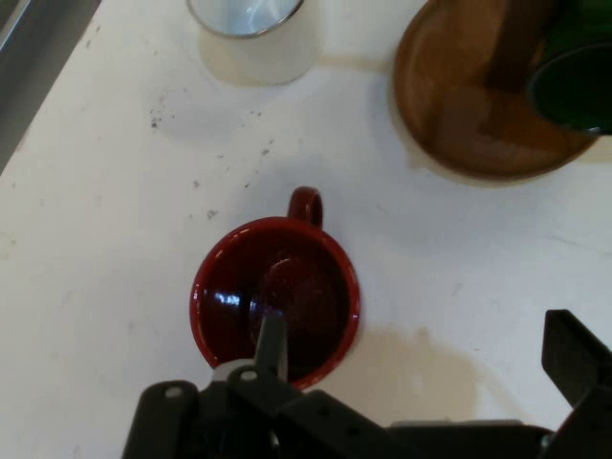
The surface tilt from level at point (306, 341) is 4°.
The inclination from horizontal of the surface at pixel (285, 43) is 85°.
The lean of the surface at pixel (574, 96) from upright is 61°.
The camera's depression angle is 73°.
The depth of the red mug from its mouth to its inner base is 0.088 metres.
